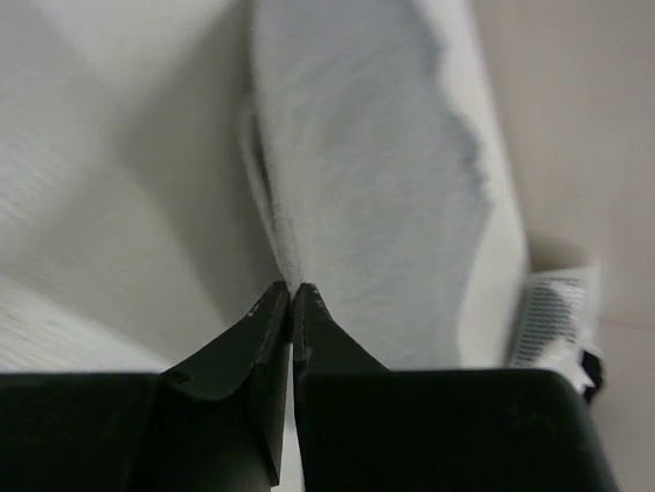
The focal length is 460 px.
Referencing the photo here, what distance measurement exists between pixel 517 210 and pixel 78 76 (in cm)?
73.9

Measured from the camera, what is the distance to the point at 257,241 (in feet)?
0.967

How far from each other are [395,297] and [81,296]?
222mm

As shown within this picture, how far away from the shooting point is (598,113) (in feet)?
1.889

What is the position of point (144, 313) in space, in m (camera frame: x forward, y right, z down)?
(0.229, -0.094, 0.035)

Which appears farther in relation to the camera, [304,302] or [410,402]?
[304,302]

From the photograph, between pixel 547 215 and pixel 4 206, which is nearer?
pixel 4 206

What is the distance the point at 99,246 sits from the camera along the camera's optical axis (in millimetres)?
208

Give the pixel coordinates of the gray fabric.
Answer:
[362,166]

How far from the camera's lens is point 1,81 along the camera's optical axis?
0.560ft

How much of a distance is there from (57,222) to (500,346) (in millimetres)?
705

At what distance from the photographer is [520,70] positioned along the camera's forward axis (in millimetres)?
567

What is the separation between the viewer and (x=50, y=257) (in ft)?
0.625

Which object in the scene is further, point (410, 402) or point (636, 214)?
point (636, 214)

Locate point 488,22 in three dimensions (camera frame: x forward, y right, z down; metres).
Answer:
(0.531, 0.187, -0.259)

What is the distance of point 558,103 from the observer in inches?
23.06

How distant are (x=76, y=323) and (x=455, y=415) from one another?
0.210 m

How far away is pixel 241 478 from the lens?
65mm
